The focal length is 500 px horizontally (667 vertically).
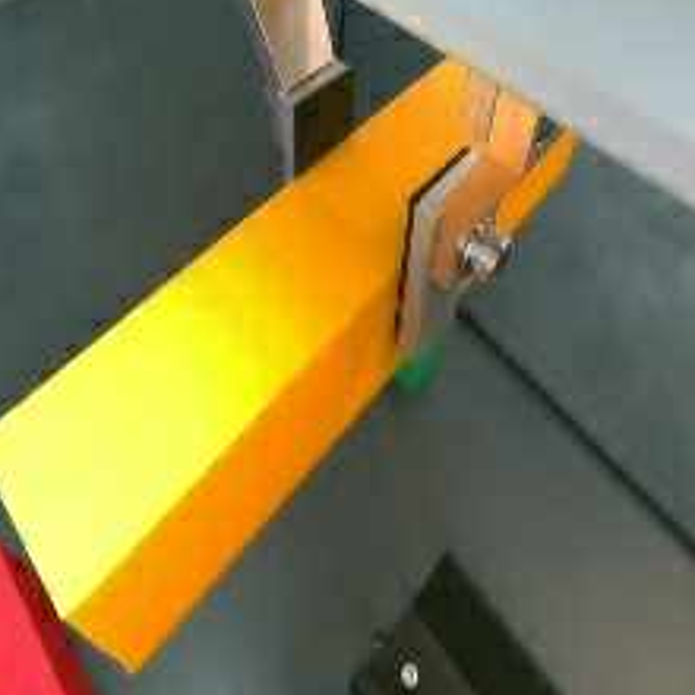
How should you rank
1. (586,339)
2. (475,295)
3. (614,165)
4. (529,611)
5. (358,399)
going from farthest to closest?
(475,295) → (586,339) → (614,165) → (529,611) → (358,399)

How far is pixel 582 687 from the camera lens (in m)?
0.32

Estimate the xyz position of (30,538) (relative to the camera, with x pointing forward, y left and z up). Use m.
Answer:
(0.097, 0.065, -0.029)

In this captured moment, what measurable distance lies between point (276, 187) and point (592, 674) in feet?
1.29

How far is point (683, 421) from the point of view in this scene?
1.176ft

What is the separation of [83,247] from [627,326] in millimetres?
425

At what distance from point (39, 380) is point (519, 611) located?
38.1cm

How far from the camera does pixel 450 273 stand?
0.12 metres

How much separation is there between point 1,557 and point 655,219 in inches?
18.16

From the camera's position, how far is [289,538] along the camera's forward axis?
35.2 cm

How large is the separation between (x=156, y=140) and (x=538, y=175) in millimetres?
331

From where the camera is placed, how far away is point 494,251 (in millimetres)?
117

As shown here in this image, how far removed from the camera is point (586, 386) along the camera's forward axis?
0.39m

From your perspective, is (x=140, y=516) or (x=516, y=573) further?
(x=516, y=573)

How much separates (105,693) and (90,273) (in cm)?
23.6

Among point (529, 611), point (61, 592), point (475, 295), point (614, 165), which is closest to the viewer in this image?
point (61, 592)

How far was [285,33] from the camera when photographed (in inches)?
5.45

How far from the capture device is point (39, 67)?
36.5 centimetres

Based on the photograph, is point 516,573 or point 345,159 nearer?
point 345,159

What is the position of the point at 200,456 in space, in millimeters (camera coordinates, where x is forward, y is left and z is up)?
(107, 32, -18)

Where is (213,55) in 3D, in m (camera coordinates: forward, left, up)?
(0.433, 0.117, 0.191)

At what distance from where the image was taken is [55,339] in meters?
0.38
